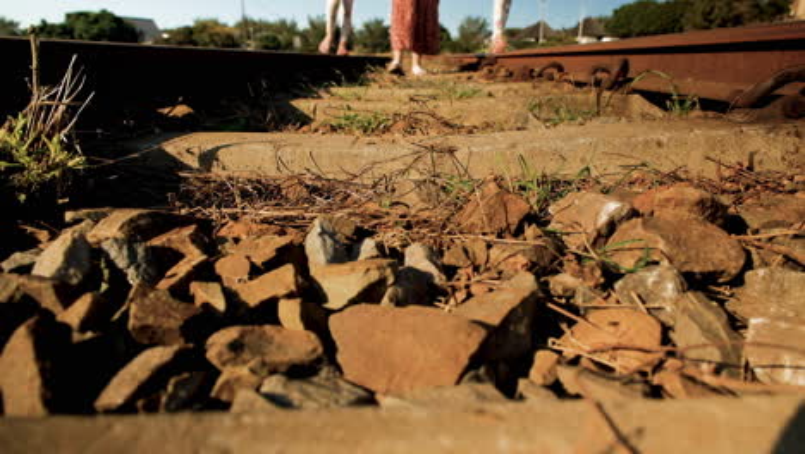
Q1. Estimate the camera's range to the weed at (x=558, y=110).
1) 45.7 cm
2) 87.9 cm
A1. 2

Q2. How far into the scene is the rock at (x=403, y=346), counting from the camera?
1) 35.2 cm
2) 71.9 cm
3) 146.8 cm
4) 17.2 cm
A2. 1

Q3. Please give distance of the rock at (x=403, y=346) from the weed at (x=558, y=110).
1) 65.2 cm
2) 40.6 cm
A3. 1

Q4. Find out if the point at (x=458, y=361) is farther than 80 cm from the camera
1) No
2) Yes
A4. 1

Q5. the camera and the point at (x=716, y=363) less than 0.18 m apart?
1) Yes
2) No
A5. 2

